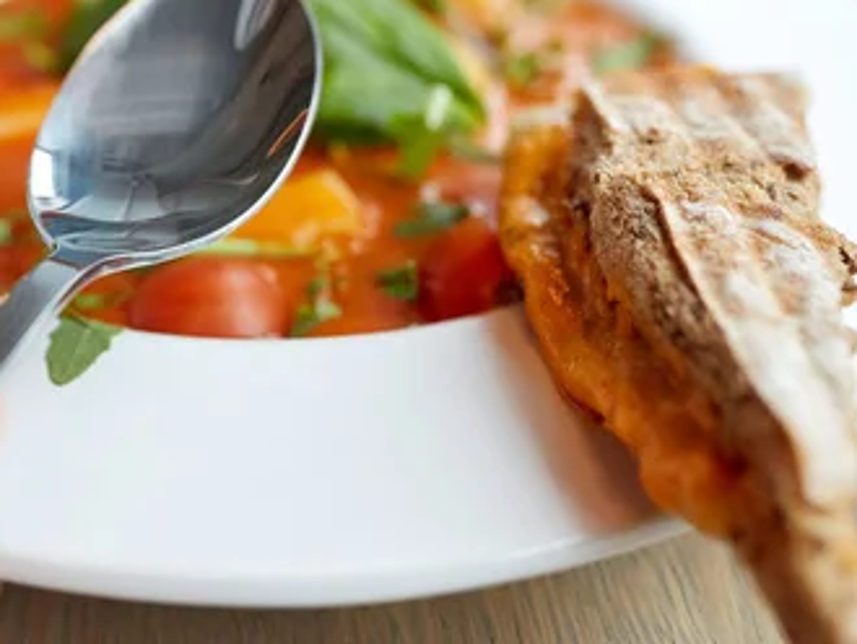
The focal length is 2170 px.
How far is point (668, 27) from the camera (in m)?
0.469
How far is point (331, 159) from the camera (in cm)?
42.8
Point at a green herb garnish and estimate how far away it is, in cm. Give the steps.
Location: (354, 50)
Opposite edges: (84, 3), (479, 97)
Span in the image = √((479 - 84)² + (97 - 3)²) = 406 px
Physical span ≈ 8.1 cm
Depth = focal length · physical span / span in the image = 2170 · 8.1 / 406 = 43.3 cm
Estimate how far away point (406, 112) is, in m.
0.421
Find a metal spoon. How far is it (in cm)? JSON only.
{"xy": [154, 146], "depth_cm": 38.9}
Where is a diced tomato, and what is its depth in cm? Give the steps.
Location: (211, 299)
Opposite edges: (131, 299), (292, 305)
Span in the image = √((292 - 131)² + (305 - 299)²) = 161 px
Physical span ≈ 2.8 cm
Depth = focal length · physical span / span in the image = 2170 · 2.8 / 161 = 37.7 cm
